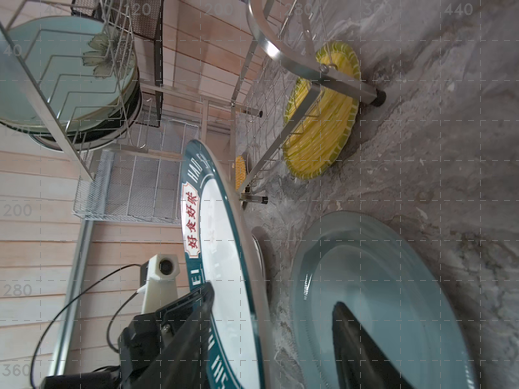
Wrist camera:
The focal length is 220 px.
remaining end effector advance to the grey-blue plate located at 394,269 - 7.9 cm.
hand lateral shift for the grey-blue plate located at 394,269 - Right: 11.2 cm.
